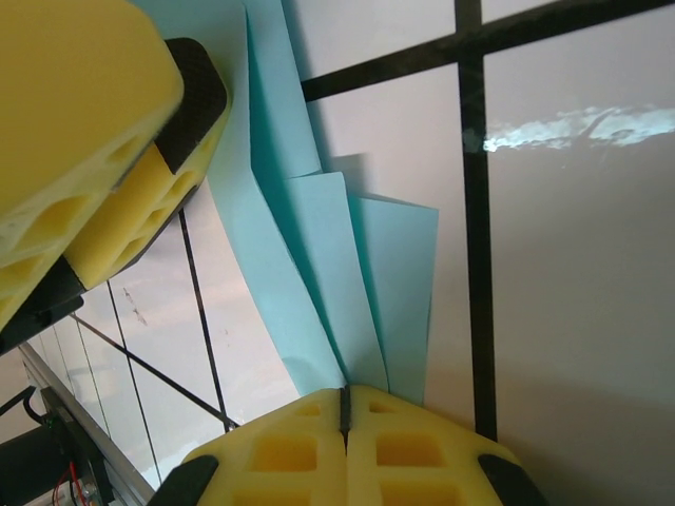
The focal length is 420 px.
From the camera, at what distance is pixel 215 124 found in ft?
0.292

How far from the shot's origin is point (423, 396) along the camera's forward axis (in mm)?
83

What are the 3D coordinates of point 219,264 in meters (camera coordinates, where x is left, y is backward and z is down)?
(0.036, -0.126, 0.002)

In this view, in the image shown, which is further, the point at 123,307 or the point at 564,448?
the point at 123,307

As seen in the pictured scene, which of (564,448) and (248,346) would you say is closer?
(564,448)

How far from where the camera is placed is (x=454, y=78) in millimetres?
62

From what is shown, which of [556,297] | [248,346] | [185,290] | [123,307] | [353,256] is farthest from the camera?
[123,307]

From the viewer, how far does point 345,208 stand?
81 millimetres

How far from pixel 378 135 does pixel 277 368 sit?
0.240 feet

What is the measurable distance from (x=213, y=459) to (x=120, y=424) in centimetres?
26.7

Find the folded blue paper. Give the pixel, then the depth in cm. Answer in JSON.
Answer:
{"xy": [316, 264], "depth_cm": 8.9}

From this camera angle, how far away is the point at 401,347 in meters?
0.083

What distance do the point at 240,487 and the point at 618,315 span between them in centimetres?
5.6

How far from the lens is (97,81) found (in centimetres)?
5.7

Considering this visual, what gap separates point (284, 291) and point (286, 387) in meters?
0.034

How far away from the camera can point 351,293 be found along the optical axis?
0.086 metres

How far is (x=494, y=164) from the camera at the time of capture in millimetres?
61

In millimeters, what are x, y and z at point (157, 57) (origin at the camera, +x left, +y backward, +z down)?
(27, -63, -30)
